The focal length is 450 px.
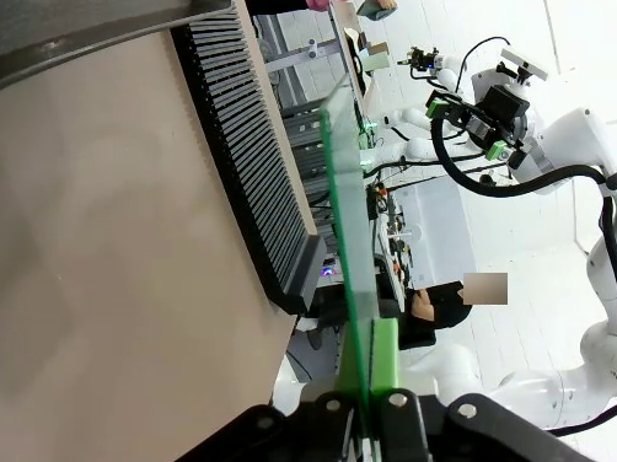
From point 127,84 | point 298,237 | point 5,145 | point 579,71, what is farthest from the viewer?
point 579,71

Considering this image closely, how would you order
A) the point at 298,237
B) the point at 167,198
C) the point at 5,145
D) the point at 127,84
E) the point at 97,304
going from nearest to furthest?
the point at 5,145 < the point at 97,304 < the point at 127,84 < the point at 167,198 < the point at 298,237

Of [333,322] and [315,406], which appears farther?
[333,322]

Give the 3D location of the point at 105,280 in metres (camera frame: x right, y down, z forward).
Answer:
(-0.150, 0.037, 0.305)

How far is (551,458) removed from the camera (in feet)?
0.256

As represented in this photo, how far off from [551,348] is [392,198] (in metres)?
2.154

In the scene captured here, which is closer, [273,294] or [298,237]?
[273,294]

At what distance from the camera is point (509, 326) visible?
3833 mm

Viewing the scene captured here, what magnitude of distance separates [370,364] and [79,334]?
0.226 meters

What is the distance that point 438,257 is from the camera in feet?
8.502

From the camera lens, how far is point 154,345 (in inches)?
13.58

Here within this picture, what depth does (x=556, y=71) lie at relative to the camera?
3470 mm

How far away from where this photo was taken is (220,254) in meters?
0.491

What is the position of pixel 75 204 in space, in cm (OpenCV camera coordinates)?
(-16.6, -1.8, 28.8)

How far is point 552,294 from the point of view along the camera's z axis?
3.961 m

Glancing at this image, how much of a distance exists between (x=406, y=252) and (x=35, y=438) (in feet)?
8.628

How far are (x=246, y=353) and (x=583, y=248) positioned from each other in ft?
16.386

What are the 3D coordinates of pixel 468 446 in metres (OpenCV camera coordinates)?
(0.038, 0.052, 0.094)

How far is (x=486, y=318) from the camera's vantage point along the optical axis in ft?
13.135

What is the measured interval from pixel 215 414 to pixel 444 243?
235.4 cm

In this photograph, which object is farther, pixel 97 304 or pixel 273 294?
pixel 273 294

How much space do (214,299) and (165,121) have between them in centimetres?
19.0

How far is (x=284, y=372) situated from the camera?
85.7 centimetres
